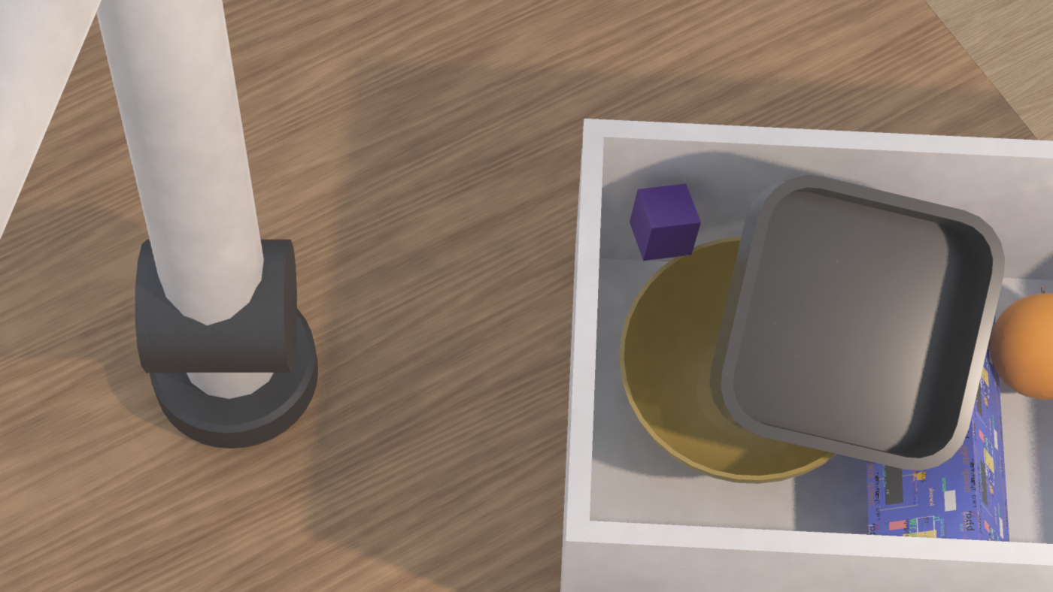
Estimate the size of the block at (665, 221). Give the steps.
Physical size ~ 4.8 cm
Endpoints: (661, 186), (669, 257)
Size in pixels = sqrt((669 - 661)**2 + (257 - 186)**2) = 71 px
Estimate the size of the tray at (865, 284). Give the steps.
Physical size ~ 16.7 cm
Endpoints: (827, 450), (887, 192)
Size in pixels = sqrt((887 - 827)**2 + (450 - 192)**2) = 265 px
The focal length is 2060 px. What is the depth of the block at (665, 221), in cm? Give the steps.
Depth = focal length * physical size / size in pixels = 2060 * 4.8 / 71 = 139.3 cm
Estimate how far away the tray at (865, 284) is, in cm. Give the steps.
Depth = focal length * physical size / size in pixels = 2060 * 16.7 / 265 = 129.8 cm
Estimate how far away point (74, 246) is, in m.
1.516
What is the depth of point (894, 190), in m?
1.408
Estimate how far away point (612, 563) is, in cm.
126.2
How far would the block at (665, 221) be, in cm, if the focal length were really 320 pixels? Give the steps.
Depth = focal length * physical size / size in pixels = 320 * 4.8 / 71 = 21.6 cm
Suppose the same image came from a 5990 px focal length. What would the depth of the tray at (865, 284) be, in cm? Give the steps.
Depth = focal length * physical size / size in pixels = 5990 * 16.7 / 265 = 377.5 cm
